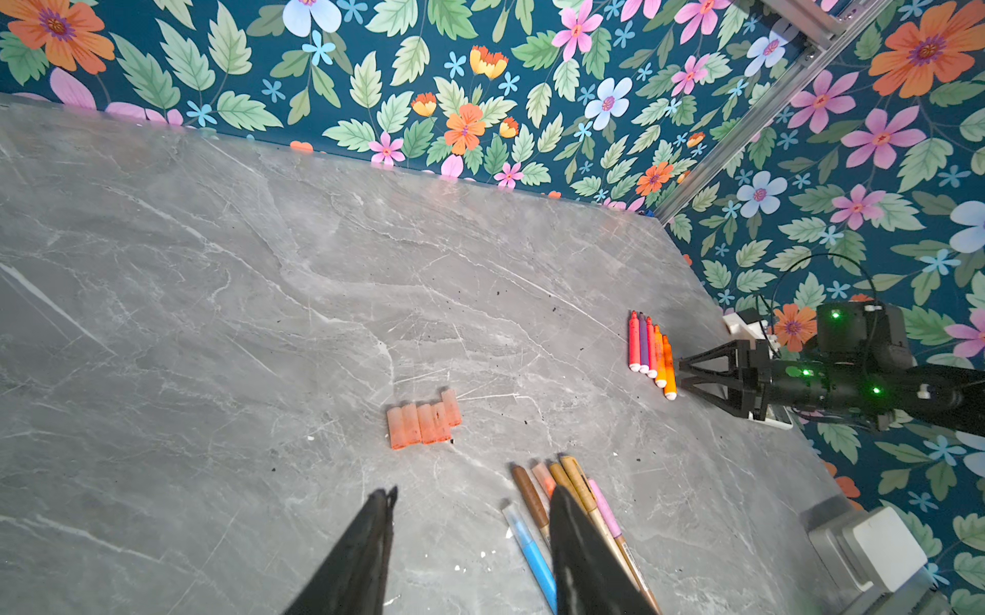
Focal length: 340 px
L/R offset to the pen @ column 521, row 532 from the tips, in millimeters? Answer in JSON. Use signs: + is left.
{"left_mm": -45}
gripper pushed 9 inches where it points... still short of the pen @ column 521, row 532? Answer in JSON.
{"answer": false}
